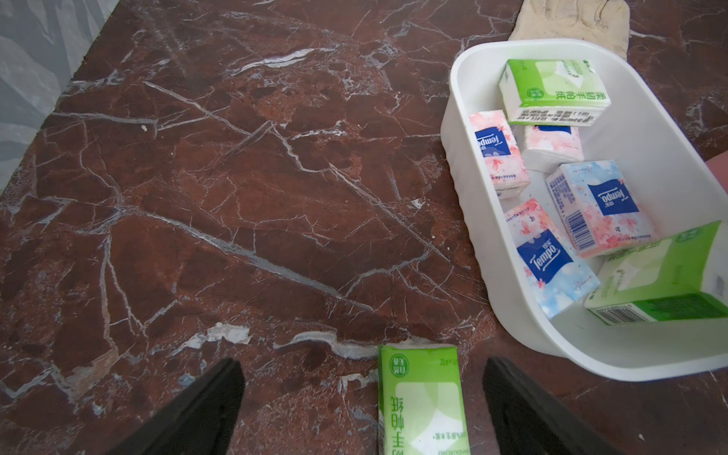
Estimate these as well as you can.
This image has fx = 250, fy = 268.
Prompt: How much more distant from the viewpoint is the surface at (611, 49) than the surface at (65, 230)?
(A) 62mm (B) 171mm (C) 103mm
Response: C

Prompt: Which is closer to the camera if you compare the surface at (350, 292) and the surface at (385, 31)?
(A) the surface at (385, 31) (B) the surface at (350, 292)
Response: B

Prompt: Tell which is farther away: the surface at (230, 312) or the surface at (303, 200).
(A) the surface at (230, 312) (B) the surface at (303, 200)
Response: B

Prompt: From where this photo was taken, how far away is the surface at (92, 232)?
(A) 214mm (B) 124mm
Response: A

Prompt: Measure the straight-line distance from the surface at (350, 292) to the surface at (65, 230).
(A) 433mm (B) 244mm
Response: B

